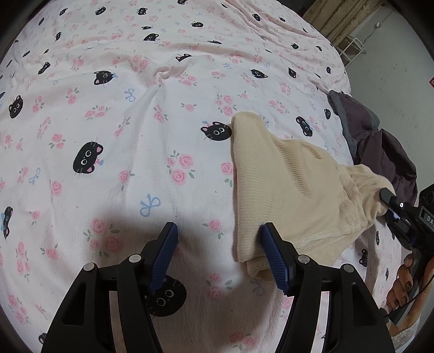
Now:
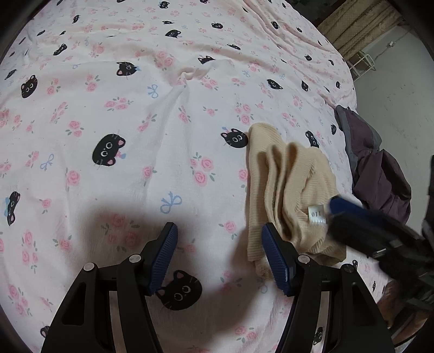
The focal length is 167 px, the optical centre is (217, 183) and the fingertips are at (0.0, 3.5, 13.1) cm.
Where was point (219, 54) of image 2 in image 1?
[197, 51]
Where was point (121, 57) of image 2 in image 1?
[100, 67]
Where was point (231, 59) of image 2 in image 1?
[211, 54]
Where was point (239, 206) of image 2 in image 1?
[224, 202]
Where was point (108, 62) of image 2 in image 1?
[86, 73]
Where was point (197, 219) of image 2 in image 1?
[178, 220]
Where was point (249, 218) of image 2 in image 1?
[238, 214]
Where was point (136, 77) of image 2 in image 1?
[113, 84]
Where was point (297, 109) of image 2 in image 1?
[285, 95]
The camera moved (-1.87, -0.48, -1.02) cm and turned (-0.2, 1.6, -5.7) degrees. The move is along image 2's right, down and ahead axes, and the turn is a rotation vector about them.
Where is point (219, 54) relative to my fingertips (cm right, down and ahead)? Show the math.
Match in image 1: (197, 51)
Lens distortion: too large to triangulate
Depth ~ 21.4 cm
Right of the camera ~ 0.3 cm
Down from the camera ~ -21.1 cm
From the fingertips = (right, down, depth) - fingertips = (0.3, -21.1, 21.4) - (0.0, 3.5, 13.1) = (0.3, -24.6, 8.3) cm
Is that point where the fingertips would close? no
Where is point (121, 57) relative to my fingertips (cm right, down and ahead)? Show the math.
Match in image 1: (100, 67)
Lens distortion: too large to triangulate
Depth ~ 14.4 cm
Right of the camera ~ -12.6 cm
Down from the camera ~ -16.6 cm
From the fingertips = (right, down, depth) - fingertips = (-12.6, -16.6, 14.4) - (0.0, 3.5, 13.1) = (-12.6, -20.1, 1.3) cm
Is that point where the fingertips would close? no
